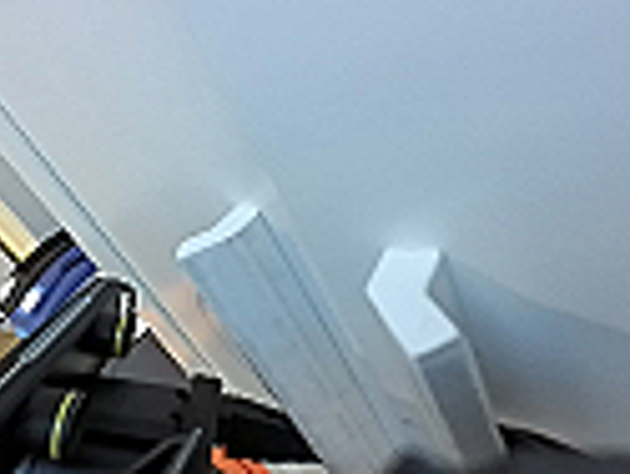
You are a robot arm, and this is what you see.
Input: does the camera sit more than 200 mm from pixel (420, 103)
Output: no
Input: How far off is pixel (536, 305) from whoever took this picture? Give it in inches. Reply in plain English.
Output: Measured from the camera, pixel (536, 305) is 4.3 in away.
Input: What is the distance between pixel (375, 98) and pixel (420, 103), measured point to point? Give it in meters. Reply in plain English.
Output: The segment joining pixel (375, 98) and pixel (420, 103) has a length of 0.010 m.
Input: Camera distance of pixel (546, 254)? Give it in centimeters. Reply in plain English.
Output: The z-distance from the camera to pixel (546, 254) is 10.0 cm.
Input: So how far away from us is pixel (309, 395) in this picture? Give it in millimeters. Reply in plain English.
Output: The distance between the lens and pixel (309, 395) is 178 mm.
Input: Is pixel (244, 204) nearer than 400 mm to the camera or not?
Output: yes
